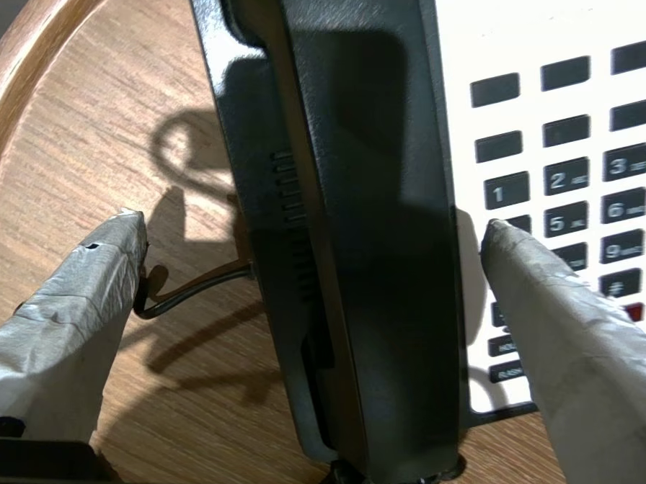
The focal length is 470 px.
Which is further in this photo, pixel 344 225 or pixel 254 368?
pixel 254 368

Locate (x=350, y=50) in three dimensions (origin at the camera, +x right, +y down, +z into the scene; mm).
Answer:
(6, -44, 109)

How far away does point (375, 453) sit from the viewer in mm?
149

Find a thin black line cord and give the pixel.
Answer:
(190, 294)

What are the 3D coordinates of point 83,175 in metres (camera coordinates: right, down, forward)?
(-0.097, -0.027, 0.181)

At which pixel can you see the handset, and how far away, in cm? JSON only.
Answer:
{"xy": [378, 240], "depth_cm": 12.5}

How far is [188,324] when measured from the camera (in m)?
0.200

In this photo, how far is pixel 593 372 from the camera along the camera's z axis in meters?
0.093

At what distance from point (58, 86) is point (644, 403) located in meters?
0.201

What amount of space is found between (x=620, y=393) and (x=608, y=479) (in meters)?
0.015

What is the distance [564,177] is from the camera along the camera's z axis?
0.140 m

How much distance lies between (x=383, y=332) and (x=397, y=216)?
3.4cm

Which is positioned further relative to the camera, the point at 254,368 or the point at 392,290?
the point at 254,368

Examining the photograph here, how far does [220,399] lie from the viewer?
209 mm

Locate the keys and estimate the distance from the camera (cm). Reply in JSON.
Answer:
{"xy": [572, 174], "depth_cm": 14.0}

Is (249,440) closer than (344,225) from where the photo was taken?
No

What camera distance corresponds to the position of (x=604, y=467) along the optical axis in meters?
0.087

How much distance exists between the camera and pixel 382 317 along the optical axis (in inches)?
5.21

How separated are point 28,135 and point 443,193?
0.521 feet

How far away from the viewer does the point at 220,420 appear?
0.692 feet
